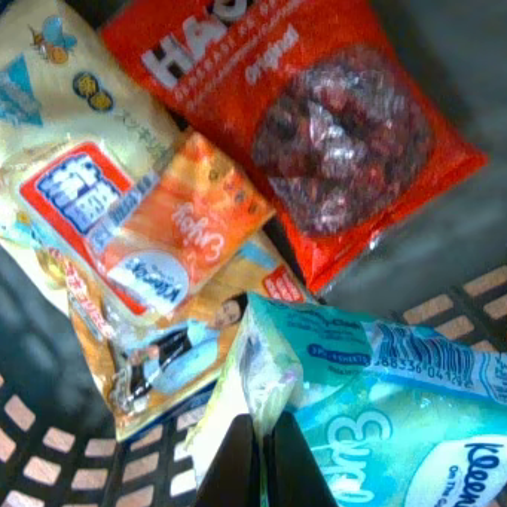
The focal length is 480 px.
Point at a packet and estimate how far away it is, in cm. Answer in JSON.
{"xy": [153, 366], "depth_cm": 25.1}
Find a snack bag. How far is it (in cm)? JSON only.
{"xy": [275, 72], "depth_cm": 21.6}
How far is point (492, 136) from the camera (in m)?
0.258
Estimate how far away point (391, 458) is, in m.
0.106
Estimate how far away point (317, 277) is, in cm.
24.4
